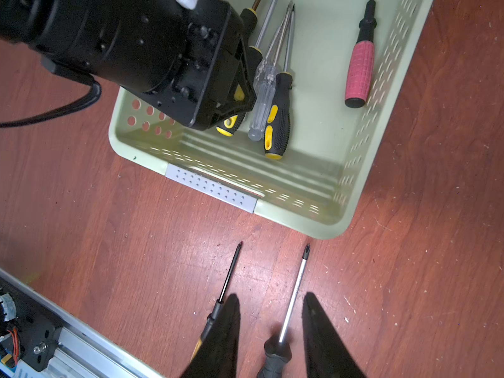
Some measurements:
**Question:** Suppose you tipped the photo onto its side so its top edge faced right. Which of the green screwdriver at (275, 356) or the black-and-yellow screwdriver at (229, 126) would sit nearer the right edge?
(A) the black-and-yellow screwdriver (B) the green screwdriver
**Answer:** (A) the black-and-yellow screwdriver

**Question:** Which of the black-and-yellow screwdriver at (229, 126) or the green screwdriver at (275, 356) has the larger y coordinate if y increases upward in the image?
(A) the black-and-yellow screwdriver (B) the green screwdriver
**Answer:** (A) the black-and-yellow screwdriver

